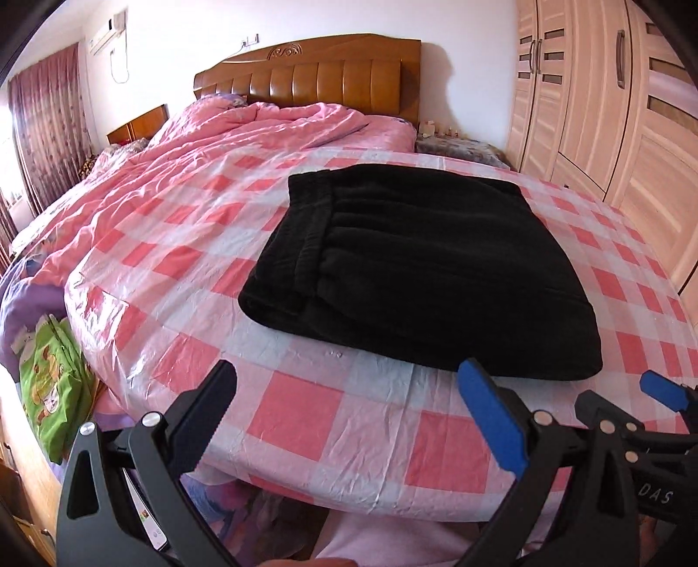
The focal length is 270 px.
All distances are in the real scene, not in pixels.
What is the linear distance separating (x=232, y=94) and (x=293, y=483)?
2.142m

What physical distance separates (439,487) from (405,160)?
1.762 feet

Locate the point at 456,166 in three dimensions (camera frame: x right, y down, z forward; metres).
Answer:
(0.222, -0.249, 0.478)

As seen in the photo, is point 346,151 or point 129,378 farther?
point 346,151

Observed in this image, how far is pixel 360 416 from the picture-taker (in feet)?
0.576

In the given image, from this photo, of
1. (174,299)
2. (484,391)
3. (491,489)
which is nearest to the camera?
(484,391)

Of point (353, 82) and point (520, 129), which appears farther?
point (353, 82)

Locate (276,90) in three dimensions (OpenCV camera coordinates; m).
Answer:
(-0.495, -1.368, 1.444)

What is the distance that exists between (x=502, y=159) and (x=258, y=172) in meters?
1.559

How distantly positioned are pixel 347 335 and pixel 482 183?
0.255 meters

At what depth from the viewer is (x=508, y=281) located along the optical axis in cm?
17.0

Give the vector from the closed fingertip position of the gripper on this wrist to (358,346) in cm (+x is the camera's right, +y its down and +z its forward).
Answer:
(0.7, 0.5, 5.0)

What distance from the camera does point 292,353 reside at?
214mm

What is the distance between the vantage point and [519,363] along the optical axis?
149mm

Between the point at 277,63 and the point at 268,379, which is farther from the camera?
the point at 277,63

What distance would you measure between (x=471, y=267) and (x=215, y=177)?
1.755ft

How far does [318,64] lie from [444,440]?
1.940m

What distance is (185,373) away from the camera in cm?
19.7

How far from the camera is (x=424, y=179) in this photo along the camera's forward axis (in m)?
0.280

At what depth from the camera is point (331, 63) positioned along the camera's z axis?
1.271 m

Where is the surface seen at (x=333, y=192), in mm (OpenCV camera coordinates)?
(-15, -97, 260)

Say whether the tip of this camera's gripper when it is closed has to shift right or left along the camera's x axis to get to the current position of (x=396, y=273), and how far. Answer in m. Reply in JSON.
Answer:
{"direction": "right", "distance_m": 0.032}

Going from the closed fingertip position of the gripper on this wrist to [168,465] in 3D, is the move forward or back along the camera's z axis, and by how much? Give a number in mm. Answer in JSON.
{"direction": "back", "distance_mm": 81}

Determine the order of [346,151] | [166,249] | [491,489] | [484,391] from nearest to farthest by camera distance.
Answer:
[484,391] → [491,489] → [166,249] → [346,151]

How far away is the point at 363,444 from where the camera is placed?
0.161 m

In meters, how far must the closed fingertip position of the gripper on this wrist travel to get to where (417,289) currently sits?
0.068

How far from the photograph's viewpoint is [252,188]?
442 millimetres
